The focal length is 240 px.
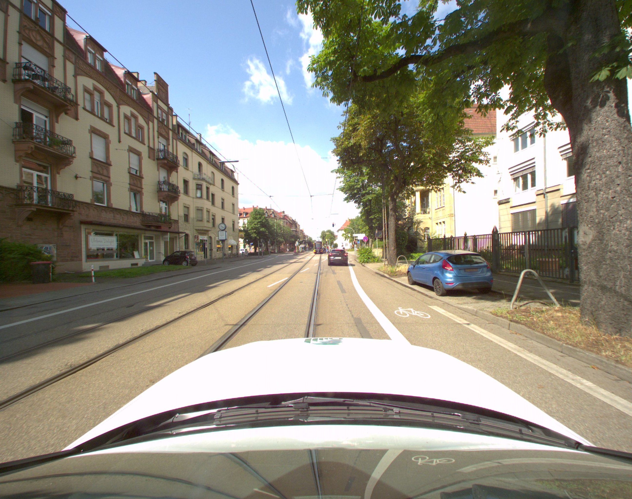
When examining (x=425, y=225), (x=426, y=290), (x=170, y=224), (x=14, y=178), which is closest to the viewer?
(x=426, y=290)

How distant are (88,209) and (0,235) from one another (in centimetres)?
542

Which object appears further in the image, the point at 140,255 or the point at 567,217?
the point at 140,255

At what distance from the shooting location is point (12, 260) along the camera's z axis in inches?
471

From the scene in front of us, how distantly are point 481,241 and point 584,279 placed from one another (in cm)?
1036

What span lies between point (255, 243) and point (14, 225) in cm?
5787

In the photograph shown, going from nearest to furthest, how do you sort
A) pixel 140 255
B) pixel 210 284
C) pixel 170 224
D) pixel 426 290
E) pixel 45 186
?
pixel 426 290
pixel 210 284
pixel 45 186
pixel 140 255
pixel 170 224

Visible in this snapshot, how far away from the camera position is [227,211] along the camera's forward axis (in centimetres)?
4393

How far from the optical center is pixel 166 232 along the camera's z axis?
26.4 metres

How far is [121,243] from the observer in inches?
1004

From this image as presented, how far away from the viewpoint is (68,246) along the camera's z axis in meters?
16.2

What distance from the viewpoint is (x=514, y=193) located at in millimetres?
18055

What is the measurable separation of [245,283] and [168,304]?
4296 mm

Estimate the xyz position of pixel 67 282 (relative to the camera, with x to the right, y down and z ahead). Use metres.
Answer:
(-12.96, 1.73, 12.09)

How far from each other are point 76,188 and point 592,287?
25.7m

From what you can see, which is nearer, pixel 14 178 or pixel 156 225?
pixel 14 178

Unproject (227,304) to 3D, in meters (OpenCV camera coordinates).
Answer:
(-2.65, 1.58, 6.74)

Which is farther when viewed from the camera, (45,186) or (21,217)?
(45,186)

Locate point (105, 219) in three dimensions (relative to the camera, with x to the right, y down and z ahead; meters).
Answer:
(-17.27, -2.31, 19.04)

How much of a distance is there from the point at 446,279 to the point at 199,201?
3319 centimetres

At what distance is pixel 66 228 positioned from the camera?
1601 cm

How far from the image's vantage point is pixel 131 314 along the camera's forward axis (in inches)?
237

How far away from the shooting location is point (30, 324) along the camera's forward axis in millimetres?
5245
